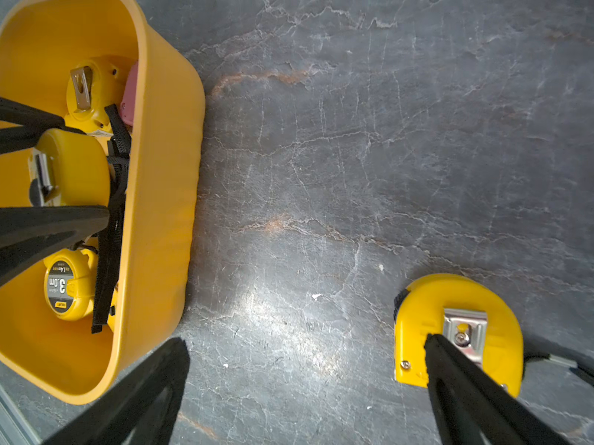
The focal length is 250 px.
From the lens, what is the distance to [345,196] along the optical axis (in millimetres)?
167

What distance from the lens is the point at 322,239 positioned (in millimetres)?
173

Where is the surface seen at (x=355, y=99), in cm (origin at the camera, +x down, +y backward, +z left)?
(-7.7, -16.3, -3.9)

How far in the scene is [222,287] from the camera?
0.666ft

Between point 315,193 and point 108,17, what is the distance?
0.19 metres

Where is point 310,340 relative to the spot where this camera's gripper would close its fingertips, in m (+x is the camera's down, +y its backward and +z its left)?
(0.030, -0.081, -0.007)

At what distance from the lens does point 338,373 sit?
0.17m

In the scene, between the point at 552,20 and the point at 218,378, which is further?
the point at 218,378

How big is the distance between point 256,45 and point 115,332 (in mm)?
206

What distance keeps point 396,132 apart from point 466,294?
0.313 ft

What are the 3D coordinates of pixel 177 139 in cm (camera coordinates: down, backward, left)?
(-5.4, -17.6, 8.3)

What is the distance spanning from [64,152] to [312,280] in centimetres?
16.2

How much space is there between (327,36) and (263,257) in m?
0.15

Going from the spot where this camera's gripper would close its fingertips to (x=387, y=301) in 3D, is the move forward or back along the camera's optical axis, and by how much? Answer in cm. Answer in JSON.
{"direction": "forward", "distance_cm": 6.3}

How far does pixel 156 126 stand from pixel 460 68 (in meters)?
0.19

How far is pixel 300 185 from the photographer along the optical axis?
17.8 cm

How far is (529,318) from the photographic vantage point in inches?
5.25

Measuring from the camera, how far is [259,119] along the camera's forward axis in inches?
7.44

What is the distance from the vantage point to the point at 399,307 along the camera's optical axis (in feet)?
0.46

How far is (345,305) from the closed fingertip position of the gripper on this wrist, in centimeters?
7.8

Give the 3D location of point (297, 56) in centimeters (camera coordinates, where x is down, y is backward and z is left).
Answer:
(-11.2, -17.7, -0.1)

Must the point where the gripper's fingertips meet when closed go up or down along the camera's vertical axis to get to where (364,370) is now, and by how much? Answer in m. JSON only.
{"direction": "down", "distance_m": 0.043}

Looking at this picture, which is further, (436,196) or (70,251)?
(70,251)

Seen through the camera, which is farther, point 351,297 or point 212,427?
point 212,427

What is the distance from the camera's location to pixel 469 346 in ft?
0.40
